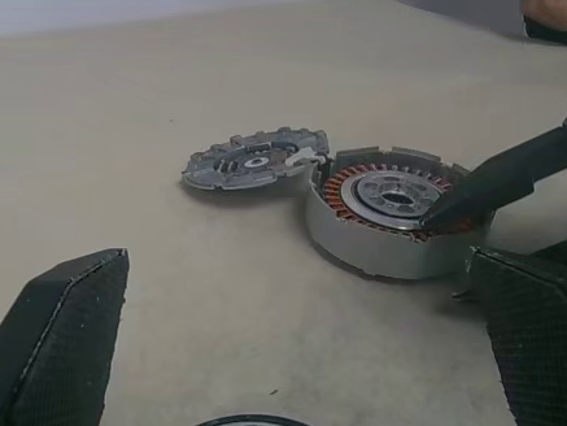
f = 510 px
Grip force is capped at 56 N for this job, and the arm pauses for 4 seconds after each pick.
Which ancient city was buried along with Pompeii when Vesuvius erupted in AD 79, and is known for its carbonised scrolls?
Herculaneum
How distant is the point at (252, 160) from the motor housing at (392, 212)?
94 millimetres
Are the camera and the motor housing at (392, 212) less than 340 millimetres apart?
Yep
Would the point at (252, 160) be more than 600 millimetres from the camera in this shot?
Nope
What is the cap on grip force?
56 N
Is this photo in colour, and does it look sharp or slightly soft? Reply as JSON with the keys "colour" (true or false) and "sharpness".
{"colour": true, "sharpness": "slightly soft"}
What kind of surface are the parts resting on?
A plain, light beige surface
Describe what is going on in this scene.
Two round grey metal parts lie on a pale surface, one a flat toothed disc and the other a drum-shaped piece with a ring of copper-coloured windings inside. A dark pointed tool or finger reaches in from the right and touches the drum-shaped part. Black gripper fingers show at the lower left and lower right.
